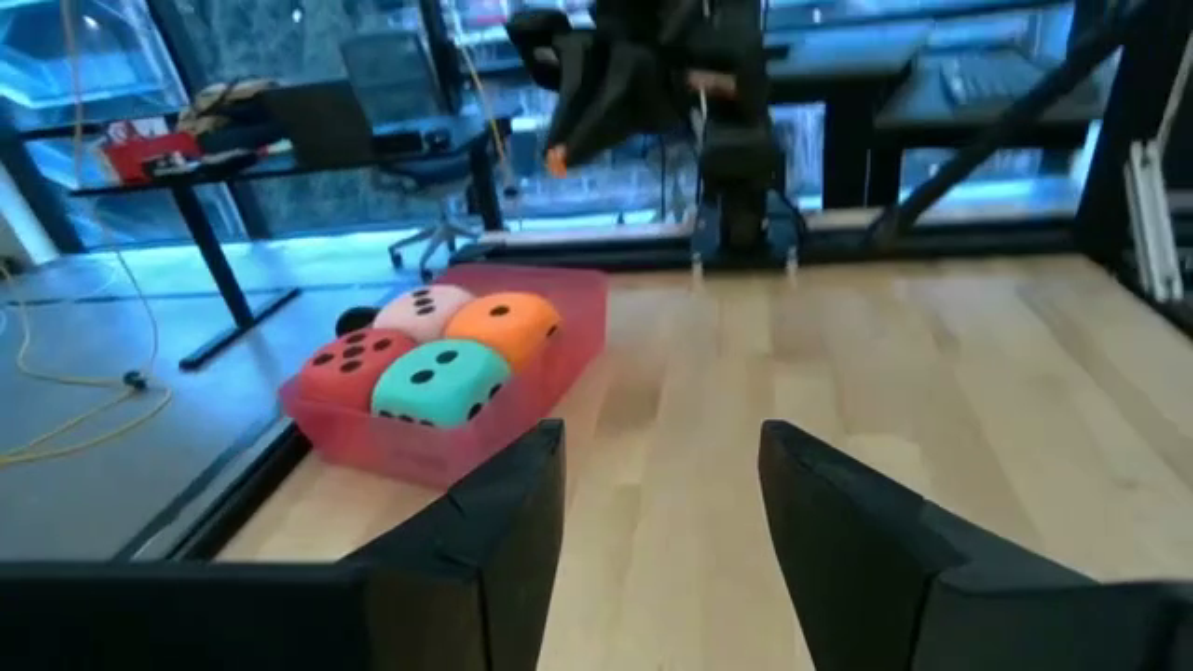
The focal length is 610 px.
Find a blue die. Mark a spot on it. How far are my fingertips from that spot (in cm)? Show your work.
Where the fingertips would meet: pixel (658, 446), depth ≈ 11.0 cm
Blue die: pixel (437, 384), depth ≈ 41.1 cm
Forward = object depth − fingertip depth = 41.1 − 11.0 = 30.1 cm
Right of the fingertips ≈ -12.3 cm
Down from the fingertips ≈ 1.1 cm
Total distance = √(forward² + right² + down²) = √(30.1² + (-12.3)² + 1.1²) = 32.5 cm
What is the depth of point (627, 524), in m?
0.392
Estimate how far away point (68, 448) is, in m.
2.068
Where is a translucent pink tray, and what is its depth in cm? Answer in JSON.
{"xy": [424, 455], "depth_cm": 41.9}
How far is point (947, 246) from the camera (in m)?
0.642
